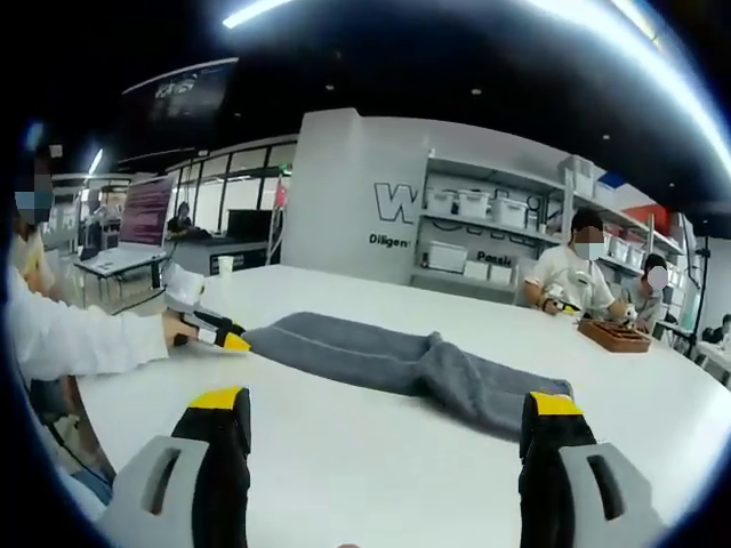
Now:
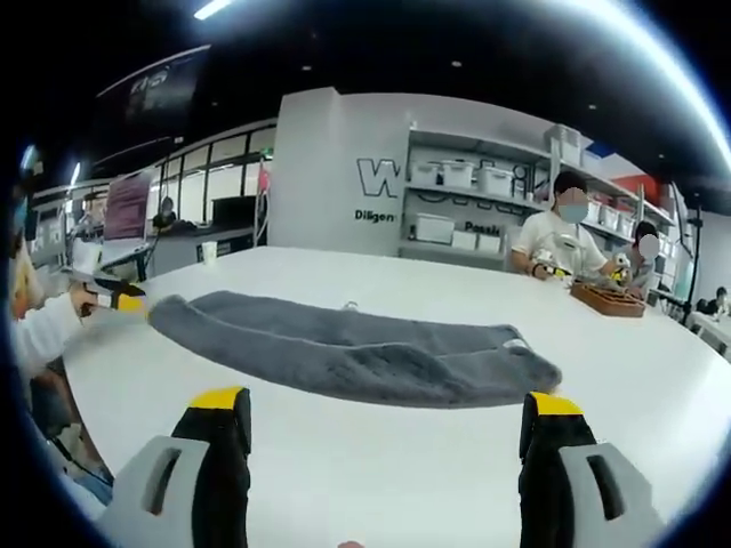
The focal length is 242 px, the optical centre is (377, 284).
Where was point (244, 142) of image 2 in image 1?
[264, 155]
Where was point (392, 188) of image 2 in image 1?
[407, 214]
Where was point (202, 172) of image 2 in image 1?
[220, 181]
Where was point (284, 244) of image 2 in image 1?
[299, 264]
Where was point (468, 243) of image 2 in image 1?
[480, 273]
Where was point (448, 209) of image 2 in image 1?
[461, 238]
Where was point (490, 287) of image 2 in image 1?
[501, 321]
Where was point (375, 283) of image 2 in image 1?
[390, 313]
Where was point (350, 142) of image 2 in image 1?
[368, 165]
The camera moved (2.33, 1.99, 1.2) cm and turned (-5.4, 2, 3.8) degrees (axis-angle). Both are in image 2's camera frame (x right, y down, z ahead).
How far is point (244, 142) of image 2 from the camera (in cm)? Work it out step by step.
Same point in image 1: (264, 155)
Lens distortion: too large to triangulate
Depth ≈ 320.2 cm
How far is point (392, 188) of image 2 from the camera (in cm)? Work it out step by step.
Same point in image 1: (407, 214)
Lens distortion: small
Without the rotation = (407, 214) rotated by (5.4, -2, -3.8) degrees = (394, 187)
Disparity in x = 394 − 392 = 2 px, too small to triangulate
Depth ≈ 265.5 cm
